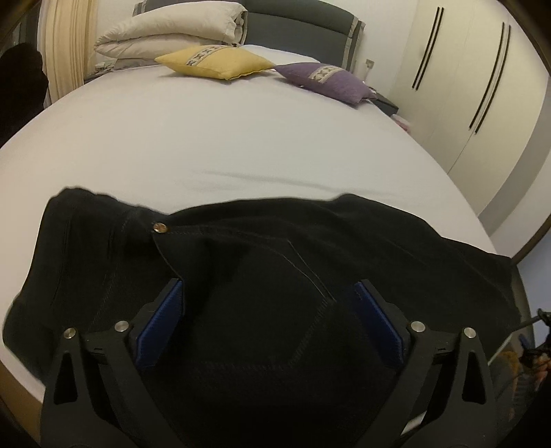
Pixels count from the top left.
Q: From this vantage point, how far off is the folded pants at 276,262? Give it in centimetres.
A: The folded pants at 276,262 has a depth from the camera of 20.7 centimetres.
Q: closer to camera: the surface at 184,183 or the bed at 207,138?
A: Between the surface at 184,183 and the bed at 207,138, the one more in the foreground is the surface at 184,183.
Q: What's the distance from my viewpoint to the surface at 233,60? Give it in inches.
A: The surface at 233,60 is at a depth of 30.3 inches.
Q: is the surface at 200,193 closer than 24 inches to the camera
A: yes
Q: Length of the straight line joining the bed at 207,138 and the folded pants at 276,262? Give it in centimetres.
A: The straight-line distance between the bed at 207,138 and the folded pants at 276,262 is 33.1 centimetres.
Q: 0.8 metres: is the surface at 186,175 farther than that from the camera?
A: no
